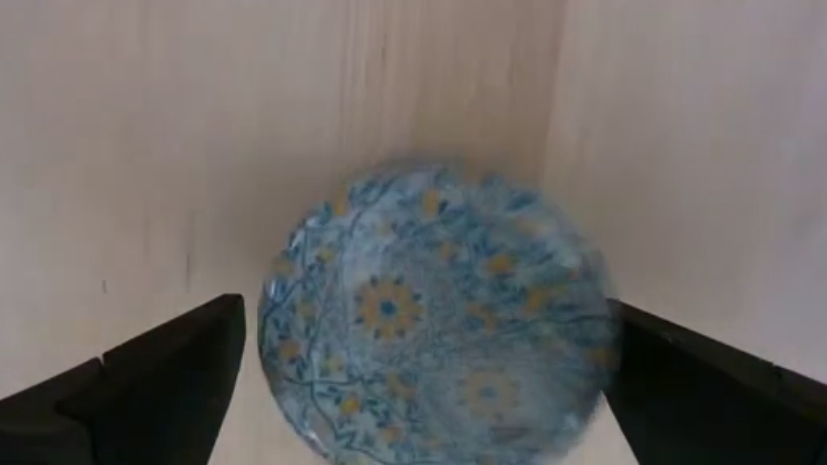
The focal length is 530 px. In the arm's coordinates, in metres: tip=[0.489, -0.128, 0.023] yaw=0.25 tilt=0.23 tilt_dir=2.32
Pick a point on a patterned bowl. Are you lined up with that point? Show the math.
Patterned bowl: at (441, 332)
Where the gripper would land: (414, 318)
Gap right in the picture: about 0.006 m
Gap up in the picture: about 0.003 m
Picture right, in the arm's axes = (cos(yaw), sin(yaw)) = (cos(0.25), sin(0.25)) = (0.969, 0.247)
Picture up, in the arm's axes = (-sin(yaw), cos(yaw)) = (-0.247, 0.969)
Move = gap right * picture right + gap up * picture up = 0.006 * (0.969, 0.247) + 0.003 * (-0.247, 0.969) = (0.005, 0.004) m
Target = tip + move = (0.489, -0.128) + (0.005, 0.004) = (0.494, -0.124) m
Distance to move = sqrt(0.005^2 + 0.004^2) = 0.006 m
Lined up (within 0.02 m)? 0.006 < 0.02, so yes
